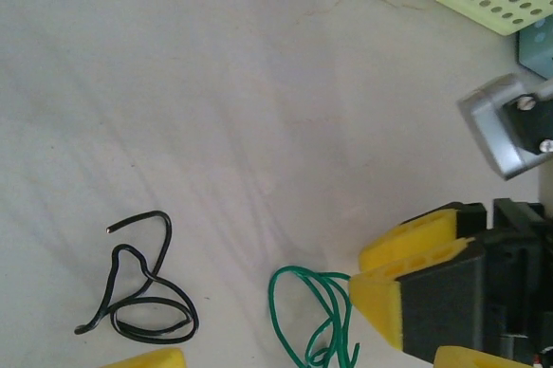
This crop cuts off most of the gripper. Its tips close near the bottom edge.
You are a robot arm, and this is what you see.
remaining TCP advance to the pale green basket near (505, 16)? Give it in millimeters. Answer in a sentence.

That'd be 293 millimetres.

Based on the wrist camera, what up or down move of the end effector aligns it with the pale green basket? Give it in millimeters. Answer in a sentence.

The pale green basket is 97 millimetres up.

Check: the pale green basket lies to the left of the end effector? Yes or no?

No.

